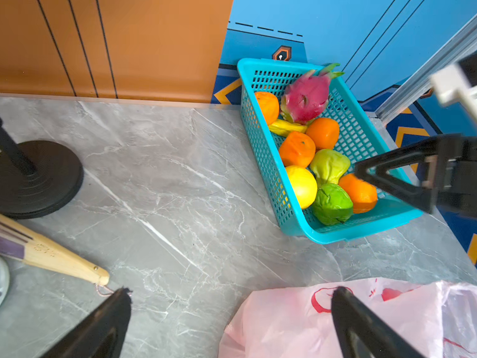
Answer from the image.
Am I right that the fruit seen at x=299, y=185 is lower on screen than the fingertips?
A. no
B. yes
A

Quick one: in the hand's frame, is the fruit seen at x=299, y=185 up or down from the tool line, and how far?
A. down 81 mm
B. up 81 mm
A

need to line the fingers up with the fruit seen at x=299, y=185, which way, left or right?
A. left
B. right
B

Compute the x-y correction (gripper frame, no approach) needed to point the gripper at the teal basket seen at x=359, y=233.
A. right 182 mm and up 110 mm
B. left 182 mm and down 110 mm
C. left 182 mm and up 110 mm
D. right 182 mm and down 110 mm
D

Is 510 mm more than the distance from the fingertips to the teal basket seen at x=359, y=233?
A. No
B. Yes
B

